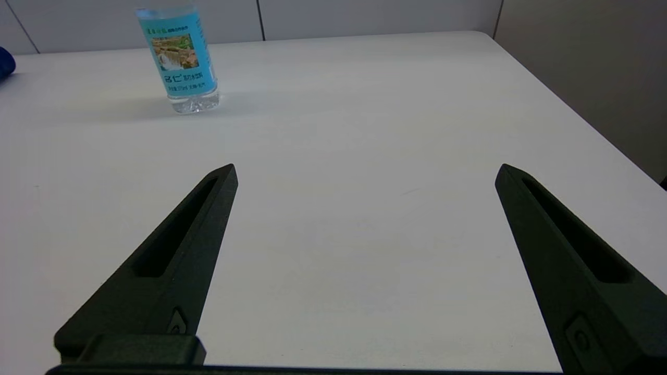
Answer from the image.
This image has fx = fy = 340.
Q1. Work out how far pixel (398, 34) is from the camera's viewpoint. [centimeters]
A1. Maybe 55.4 cm.

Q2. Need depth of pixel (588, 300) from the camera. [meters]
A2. It's about 0.076 m away.

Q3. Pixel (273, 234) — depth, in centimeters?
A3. Roughly 24.4 cm from the viewpoint.

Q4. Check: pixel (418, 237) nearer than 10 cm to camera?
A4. No.

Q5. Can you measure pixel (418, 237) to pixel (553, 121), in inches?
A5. I'd say 8.5 in.

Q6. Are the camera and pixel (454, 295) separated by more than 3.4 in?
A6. Yes.

